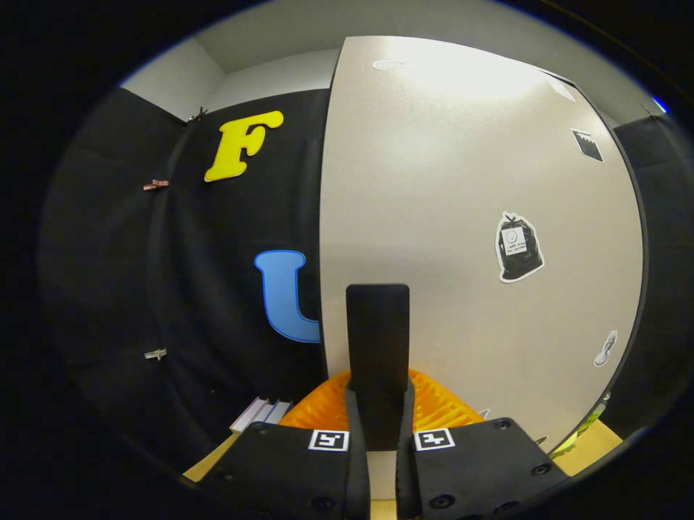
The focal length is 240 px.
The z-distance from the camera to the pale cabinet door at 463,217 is 158mm.
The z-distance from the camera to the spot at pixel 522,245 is 150mm.
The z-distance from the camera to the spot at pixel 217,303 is 642mm.
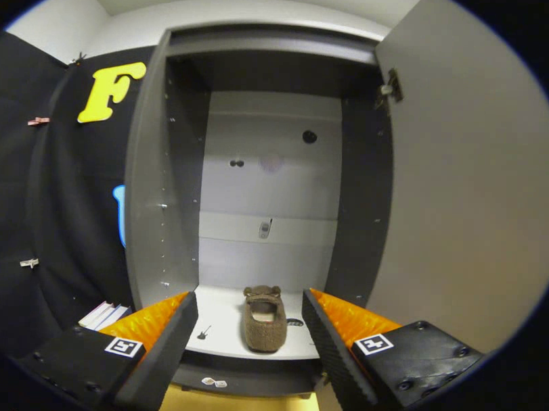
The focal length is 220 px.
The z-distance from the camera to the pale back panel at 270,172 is 520mm.
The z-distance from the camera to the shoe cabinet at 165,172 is 325mm.
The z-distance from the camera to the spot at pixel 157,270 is 310mm.
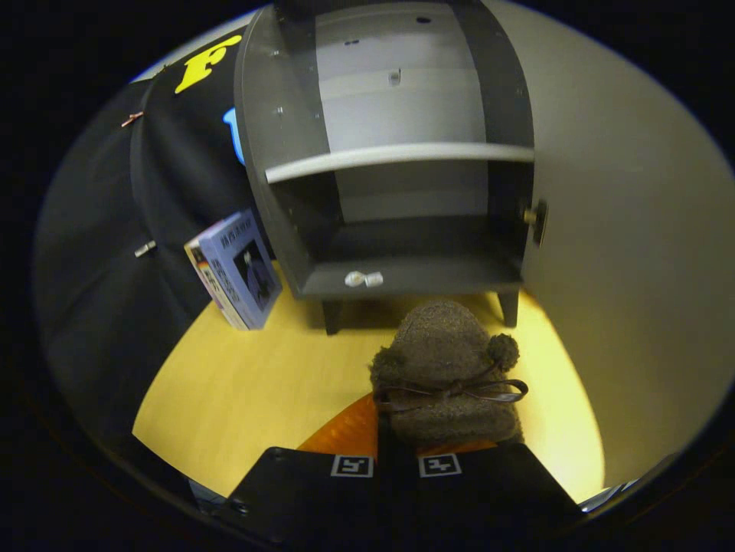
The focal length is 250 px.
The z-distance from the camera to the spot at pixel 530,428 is 202mm.
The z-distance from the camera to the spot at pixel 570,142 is 145mm.
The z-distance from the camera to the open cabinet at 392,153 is 247mm.
